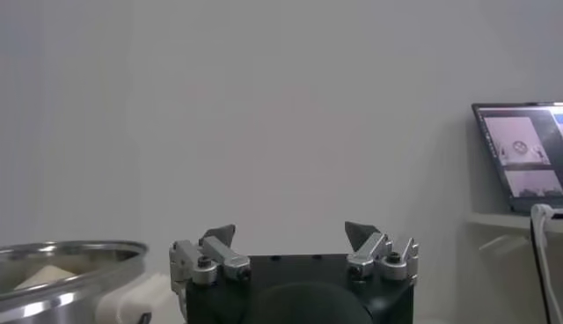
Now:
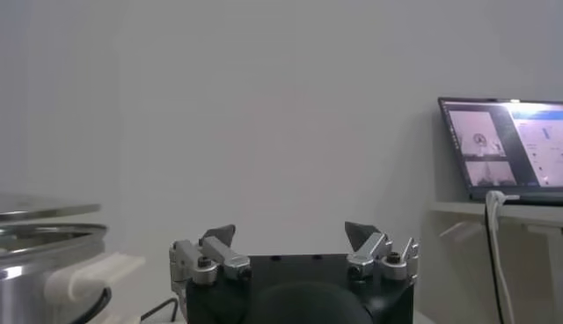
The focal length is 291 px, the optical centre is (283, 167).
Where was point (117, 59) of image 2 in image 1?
[150, 79]
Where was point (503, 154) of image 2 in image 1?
[547, 162]
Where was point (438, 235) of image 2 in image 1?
[476, 248]
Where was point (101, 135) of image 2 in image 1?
[136, 152]
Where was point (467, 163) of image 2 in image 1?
[507, 172]
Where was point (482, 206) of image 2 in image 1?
[527, 220]
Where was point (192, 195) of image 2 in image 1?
[222, 209]
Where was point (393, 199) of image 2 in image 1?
[427, 211]
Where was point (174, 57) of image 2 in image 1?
[204, 75]
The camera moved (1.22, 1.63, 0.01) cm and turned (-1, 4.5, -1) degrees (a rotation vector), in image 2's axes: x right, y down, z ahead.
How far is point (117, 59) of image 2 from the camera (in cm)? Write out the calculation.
Same point in image 1: (150, 79)
Lens distortion: small
Corrected for the turn = (150, 79) rotated by (1, -4.5, 1) degrees = (122, 67)
Disparity in y = 67 - 59 = 8 px, too small to triangulate
Depth by eye ≈ 59.1 cm
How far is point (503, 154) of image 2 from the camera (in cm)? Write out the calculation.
Same point in image 1: (547, 162)
Lens distortion: small
Corrected for the turn = (547, 162) rotated by (1, -4.5, 1) degrees = (508, 162)
Disparity in y = 162 - 154 = 8 px, too small to triangulate
Depth by eye ≈ 64.0 cm
